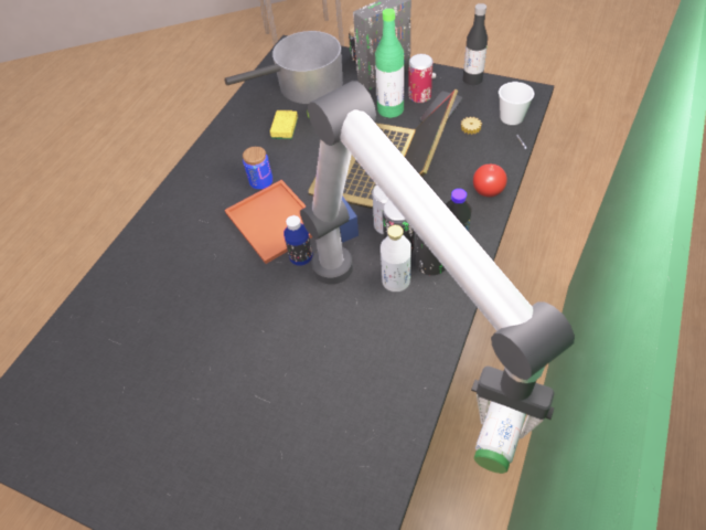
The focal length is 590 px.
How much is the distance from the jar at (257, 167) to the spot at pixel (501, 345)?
Approximately 0.92 m
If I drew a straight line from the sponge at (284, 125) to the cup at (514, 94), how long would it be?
Approximately 0.65 m
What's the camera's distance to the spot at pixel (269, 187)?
Approximately 1.55 m
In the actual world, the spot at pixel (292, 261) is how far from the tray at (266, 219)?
Approximately 0.16 m
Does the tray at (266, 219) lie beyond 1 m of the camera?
Yep
